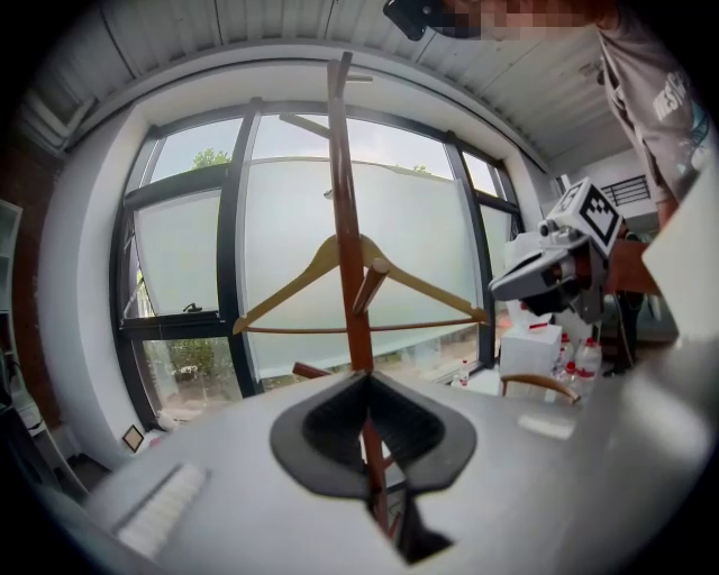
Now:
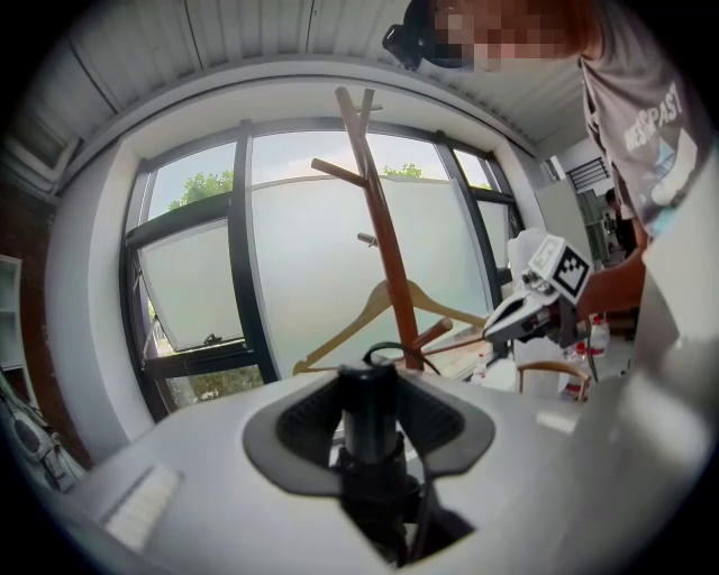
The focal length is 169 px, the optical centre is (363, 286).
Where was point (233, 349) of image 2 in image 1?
[206, 317]
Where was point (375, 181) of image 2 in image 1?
[343, 133]
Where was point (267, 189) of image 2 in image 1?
[265, 164]
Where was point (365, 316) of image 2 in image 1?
[309, 273]
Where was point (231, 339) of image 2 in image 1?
[209, 309]
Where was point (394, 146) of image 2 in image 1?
[405, 142]
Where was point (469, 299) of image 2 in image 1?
hidden
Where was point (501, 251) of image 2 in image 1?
[499, 259]
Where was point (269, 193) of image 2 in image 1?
[266, 169]
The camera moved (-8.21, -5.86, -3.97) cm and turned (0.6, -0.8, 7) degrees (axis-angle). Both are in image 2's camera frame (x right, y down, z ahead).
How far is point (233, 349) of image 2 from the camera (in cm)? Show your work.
Match in image 1: (206, 317)
Lens distortion: too large to triangulate
Estimated depth ~ 68.9 cm
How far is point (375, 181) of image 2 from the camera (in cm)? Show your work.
Match in image 1: (343, 133)
Lens distortion: too large to triangulate
Estimated depth ~ 26.2 cm
